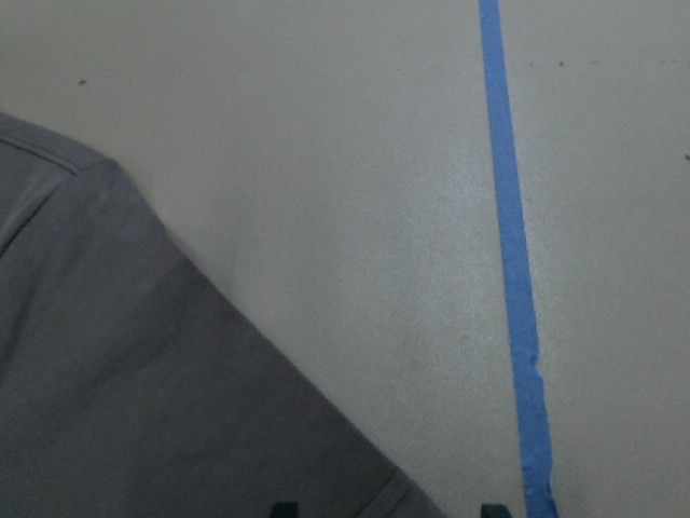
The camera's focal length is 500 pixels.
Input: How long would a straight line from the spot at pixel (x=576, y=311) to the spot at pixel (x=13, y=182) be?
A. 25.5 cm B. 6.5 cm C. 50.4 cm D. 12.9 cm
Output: A
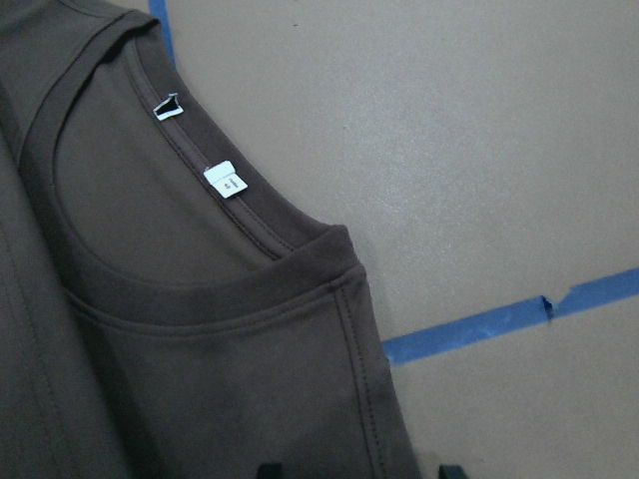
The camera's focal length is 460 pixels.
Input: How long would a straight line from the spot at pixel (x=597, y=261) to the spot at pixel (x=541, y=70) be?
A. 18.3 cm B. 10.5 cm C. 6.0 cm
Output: B
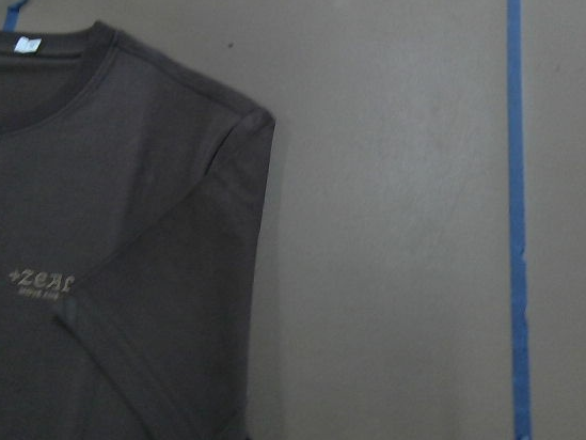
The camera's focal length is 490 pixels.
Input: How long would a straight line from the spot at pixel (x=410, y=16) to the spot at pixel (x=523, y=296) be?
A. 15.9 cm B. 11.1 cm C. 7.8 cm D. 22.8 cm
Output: D
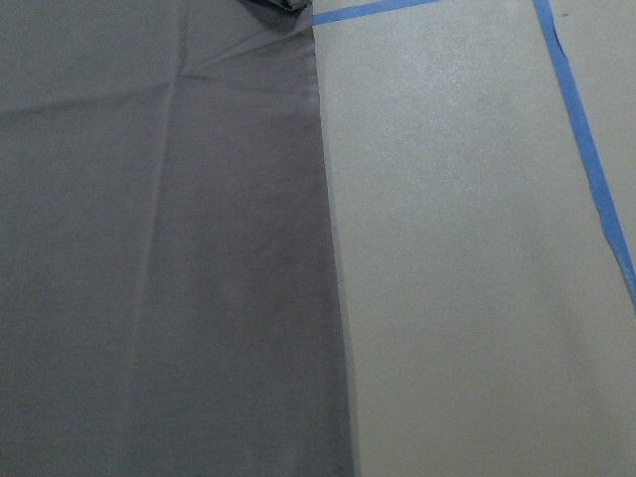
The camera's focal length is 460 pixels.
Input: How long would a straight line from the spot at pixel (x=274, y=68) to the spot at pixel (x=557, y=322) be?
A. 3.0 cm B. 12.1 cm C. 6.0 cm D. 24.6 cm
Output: D
